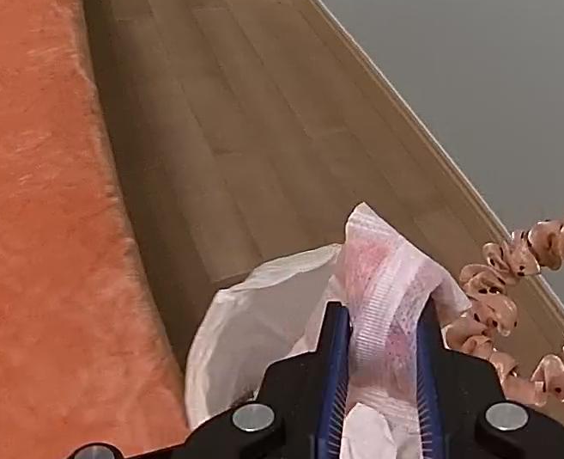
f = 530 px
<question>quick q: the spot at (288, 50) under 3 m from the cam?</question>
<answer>yes</answer>
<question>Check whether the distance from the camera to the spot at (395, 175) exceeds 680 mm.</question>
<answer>yes</answer>
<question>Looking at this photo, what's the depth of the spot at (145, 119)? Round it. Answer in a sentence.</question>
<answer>The spot at (145, 119) appears at a camera distance of 119 cm.</answer>
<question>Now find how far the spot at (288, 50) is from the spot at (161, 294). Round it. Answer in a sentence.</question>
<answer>Going straight from the spot at (161, 294) to the spot at (288, 50) covers 83 cm.</answer>
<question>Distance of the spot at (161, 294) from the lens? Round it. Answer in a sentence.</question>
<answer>Relative to the camera, the spot at (161, 294) sits at a depth of 95 cm.</answer>
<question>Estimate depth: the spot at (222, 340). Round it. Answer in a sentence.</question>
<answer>The spot at (222, 340) sits 38 cm from the camera.</answer>
